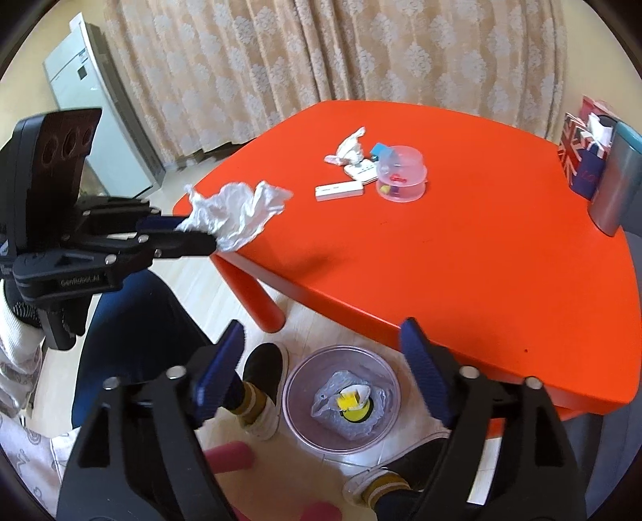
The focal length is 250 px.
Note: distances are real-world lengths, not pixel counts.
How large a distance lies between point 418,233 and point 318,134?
0.312 metres

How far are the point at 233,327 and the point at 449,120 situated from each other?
536mm

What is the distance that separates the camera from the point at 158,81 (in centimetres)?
107.3

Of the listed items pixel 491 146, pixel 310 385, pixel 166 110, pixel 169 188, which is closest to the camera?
pixel 491 146

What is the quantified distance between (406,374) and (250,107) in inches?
59.58

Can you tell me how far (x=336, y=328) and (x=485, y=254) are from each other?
53.4 cm

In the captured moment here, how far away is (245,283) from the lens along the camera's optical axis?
54.8 centimetres

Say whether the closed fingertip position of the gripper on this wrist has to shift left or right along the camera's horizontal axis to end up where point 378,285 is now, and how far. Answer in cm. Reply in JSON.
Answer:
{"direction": "right", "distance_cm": 4.7}

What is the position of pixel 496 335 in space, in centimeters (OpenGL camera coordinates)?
(13.9, -6.0, -15.2)

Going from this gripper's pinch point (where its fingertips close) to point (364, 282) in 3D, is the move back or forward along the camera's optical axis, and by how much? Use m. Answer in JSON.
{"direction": "forward", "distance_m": 0.083}

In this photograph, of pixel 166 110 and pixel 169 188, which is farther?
pixel 169 188

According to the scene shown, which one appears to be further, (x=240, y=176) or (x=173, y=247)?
(x=240, y=176)

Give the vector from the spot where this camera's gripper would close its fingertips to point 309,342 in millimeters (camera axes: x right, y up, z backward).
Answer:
(-35, -197, -543)

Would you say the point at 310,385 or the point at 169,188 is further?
the point at 169,188

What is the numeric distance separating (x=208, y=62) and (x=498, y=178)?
5.071 ft

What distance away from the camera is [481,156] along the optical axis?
0.306m

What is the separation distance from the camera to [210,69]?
102.1cm

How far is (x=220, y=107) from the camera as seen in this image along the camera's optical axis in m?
1.246

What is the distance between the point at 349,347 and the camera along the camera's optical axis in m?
0.449

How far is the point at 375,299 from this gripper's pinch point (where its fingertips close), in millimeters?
83

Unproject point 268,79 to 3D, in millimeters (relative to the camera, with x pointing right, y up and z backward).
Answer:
(-285, 970, -1045)

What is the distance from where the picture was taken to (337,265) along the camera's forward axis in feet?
0.752

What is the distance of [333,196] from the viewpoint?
0.291 m

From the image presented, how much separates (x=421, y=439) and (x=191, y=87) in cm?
197.7

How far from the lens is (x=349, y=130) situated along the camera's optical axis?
42.3 centimetres

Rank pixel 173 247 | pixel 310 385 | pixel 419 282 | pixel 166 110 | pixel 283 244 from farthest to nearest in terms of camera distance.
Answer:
pixel 166 110 → pixel 310 385 → pixel 283 244 → pixel 419 282 → pixel 173 247

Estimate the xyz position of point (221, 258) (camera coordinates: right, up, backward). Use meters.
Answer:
(-0.200, 0.002, -0.466)
